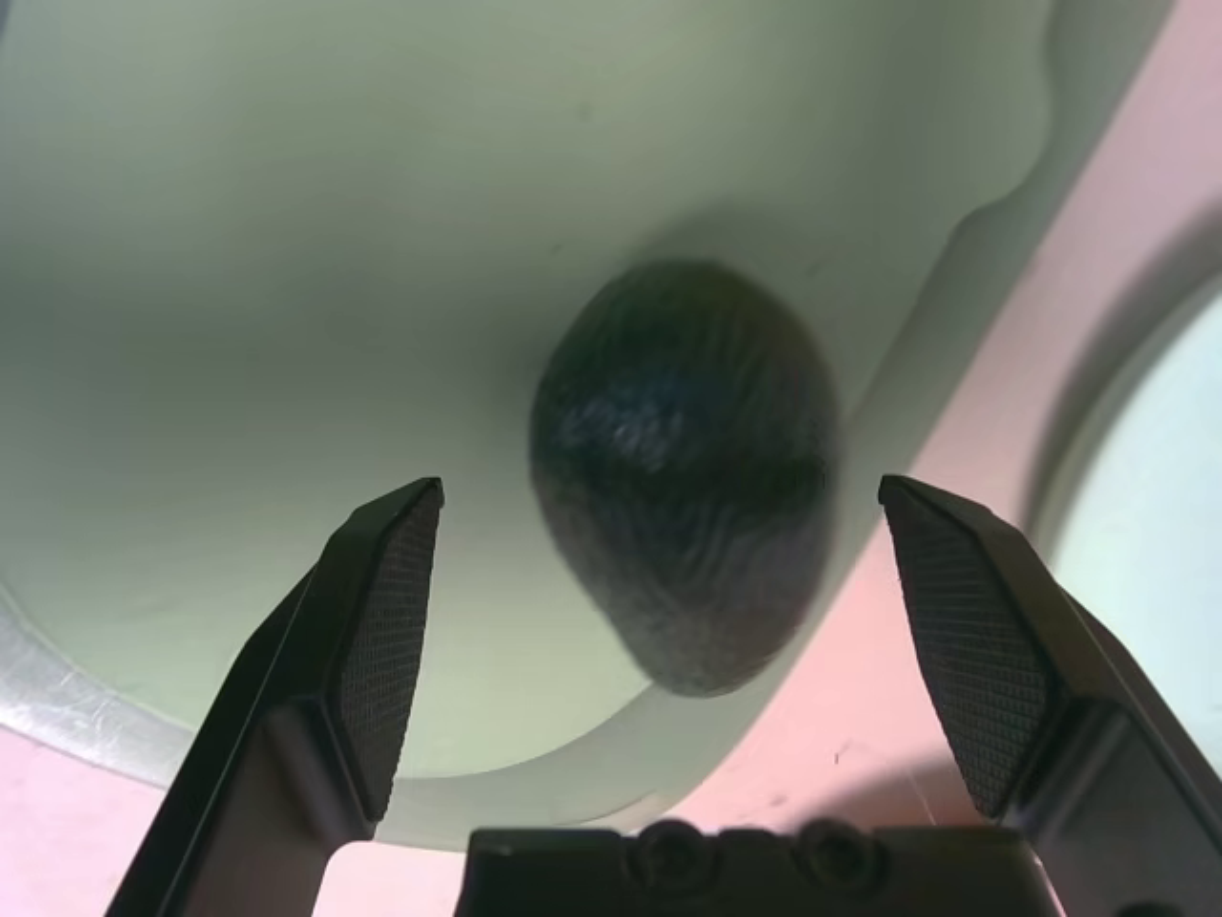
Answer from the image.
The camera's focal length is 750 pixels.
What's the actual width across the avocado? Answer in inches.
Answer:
2.5 in wide.
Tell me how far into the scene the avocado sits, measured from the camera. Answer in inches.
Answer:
Maybe 5.0 in.
